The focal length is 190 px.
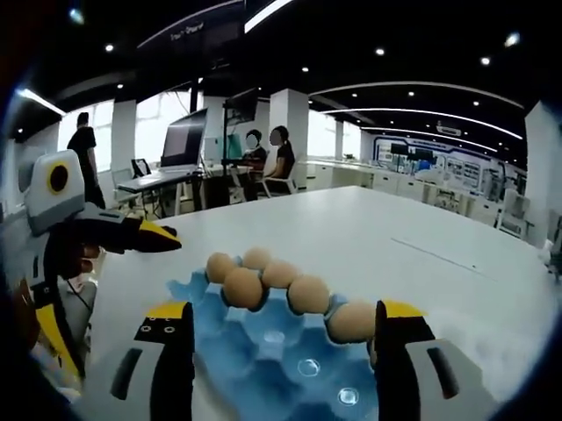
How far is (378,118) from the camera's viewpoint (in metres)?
5.207

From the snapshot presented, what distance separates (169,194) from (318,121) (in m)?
5.203

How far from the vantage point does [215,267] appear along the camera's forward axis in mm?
197

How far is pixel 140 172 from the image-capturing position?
5.718ft

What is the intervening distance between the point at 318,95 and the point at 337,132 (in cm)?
159.0

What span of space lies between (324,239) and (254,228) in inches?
6.49

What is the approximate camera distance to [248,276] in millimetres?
175

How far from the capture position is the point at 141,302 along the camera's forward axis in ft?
0.576

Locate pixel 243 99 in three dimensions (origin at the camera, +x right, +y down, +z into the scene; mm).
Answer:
(-388, -1147, 1504)

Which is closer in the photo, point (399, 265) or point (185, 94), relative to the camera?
point (399, 265)

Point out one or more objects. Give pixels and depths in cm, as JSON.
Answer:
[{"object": "egg", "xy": [354, 321], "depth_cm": 13.0}]

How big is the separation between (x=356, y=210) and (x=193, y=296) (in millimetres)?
553

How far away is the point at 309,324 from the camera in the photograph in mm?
137

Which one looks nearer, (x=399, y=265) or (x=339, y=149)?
(x=399, y=265)

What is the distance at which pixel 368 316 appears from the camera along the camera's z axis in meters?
0.128

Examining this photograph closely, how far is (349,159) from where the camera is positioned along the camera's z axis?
5.489 meters

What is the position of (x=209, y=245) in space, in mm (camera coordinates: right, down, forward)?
(-147, 54, 344)
